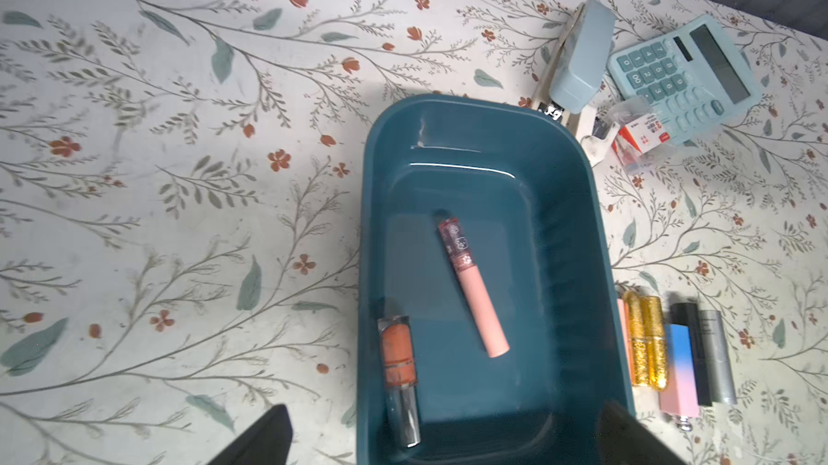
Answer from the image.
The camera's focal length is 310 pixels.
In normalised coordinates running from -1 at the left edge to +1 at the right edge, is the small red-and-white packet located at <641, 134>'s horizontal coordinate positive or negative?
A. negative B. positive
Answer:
B. positive
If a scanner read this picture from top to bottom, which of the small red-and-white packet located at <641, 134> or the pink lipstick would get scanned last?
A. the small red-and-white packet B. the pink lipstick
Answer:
B. the pink lipstick
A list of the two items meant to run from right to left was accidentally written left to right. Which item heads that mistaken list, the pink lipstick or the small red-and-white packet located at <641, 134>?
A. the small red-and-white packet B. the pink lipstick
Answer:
B. the pink lipstick
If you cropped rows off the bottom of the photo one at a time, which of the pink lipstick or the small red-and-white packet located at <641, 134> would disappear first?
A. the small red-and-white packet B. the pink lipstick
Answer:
B. the pink lipstick
